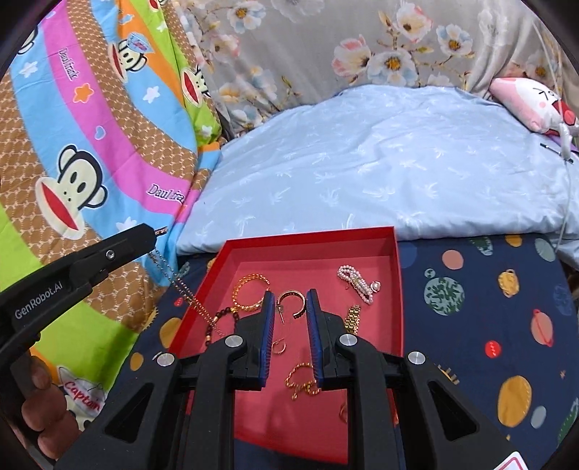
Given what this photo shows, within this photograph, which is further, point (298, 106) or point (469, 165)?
point (298, 106)

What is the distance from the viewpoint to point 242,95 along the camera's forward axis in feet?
2.88

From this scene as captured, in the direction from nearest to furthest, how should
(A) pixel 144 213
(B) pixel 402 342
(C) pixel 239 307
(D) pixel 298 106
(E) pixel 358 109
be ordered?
1. (B) pixel 402 342
2. (C) pixel 239 307
3. (A) pixel 144 213
4. (E) pixel 358 109
5. (D) pixel 298 106

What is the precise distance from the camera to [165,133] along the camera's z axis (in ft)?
1.80

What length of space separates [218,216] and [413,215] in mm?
345

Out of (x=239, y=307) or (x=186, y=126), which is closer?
(x=239, y=307)

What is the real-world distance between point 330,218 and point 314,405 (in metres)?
0.24

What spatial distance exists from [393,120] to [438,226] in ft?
1.54

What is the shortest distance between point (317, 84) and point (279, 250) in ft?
2.84

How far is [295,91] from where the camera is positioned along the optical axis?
2.759 feet

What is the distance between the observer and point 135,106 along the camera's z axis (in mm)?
482

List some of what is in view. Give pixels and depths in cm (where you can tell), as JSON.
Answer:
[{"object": "gold name pendant", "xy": [302, 381], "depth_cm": 19.5}, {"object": "monkey-print blanket", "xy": [72, 163]}, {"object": "gold bangle", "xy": [250, 291]}, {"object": "pink plush", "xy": [532, 101]}, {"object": "light blue quilt", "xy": [380, 163], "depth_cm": 38.3}, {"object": "dark bead bracelet", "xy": [223, 318]}]

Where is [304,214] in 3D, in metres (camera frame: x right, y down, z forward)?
(0.021, -0.043, 0.341)

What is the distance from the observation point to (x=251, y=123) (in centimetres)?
99.2

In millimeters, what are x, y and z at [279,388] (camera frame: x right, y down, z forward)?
(-12, 150, 197)

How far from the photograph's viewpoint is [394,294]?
22.1 centimetres

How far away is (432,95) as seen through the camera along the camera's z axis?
23.94 inches

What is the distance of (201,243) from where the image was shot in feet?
1.26
